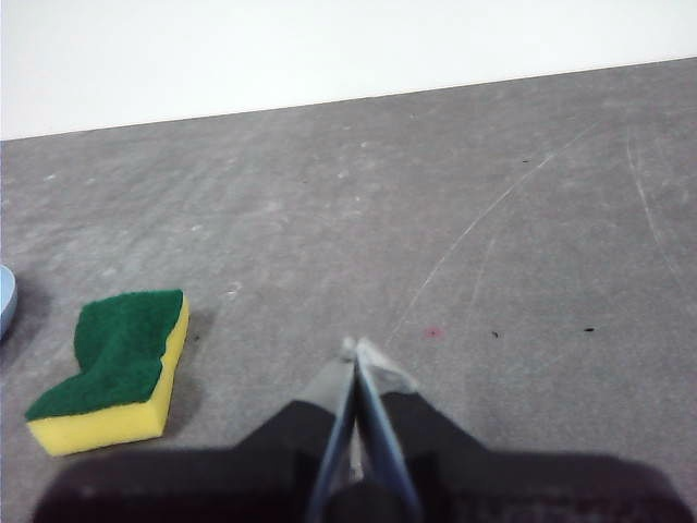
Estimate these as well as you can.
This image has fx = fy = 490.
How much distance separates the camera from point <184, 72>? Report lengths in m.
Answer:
About 0.77 m.
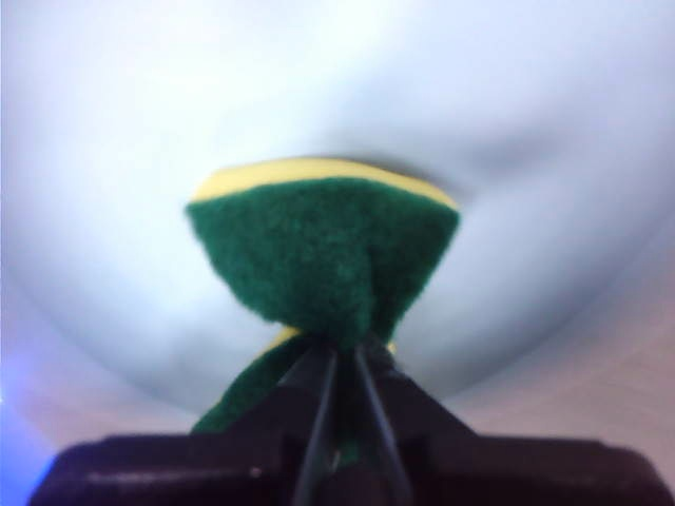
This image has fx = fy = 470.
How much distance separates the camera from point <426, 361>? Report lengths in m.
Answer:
About 0.20 m.
